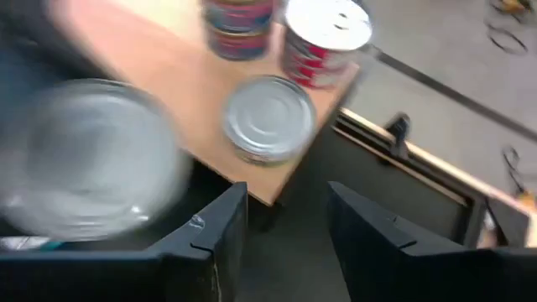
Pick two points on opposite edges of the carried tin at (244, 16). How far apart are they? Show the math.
Real size ~ 6.2 cm
Opposite edges: (206, 16), (271, 16)
Size in pixels = 271 - 206 = 65 px
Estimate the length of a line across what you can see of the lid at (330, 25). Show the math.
Real size ~ 8.0 cm
Opposite edges: (289, 25), (370, 25)
Size in pixels = 370 - 289 = 81 px
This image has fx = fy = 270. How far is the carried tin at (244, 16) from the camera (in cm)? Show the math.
Depth = focal length * real size / size in pixels = 270 * 6.2 / 65 = 25.8 cm
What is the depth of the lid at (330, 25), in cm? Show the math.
Depth = focal length * real size / size in pixels = 270 * 8.0 / 81 = 26.7 cm
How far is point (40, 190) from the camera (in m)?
0.14
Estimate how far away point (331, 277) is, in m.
0.36
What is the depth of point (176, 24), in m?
0.33
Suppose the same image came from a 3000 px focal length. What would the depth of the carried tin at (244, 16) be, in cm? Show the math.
Depth = focal length * real size / size in pixels = 3000 * 6.2 / 65 = 286.2 cm
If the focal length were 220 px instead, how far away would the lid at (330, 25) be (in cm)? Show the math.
Depth = focal length * real size / size in pixels = 220 * 8.0 / 81 = 21.7 cm
